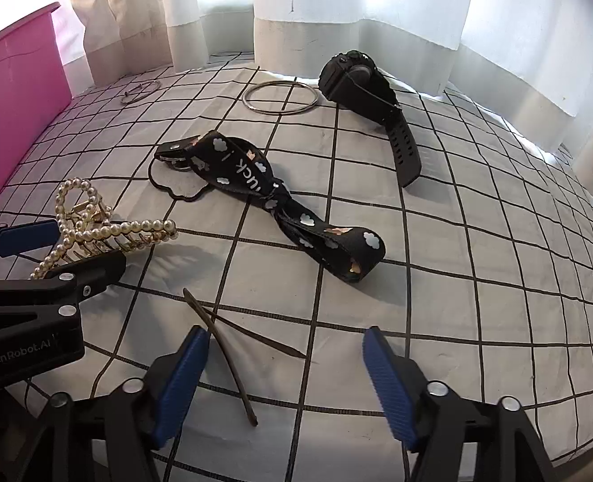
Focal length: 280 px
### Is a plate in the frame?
no

### Is a pearl clip visible?
yes

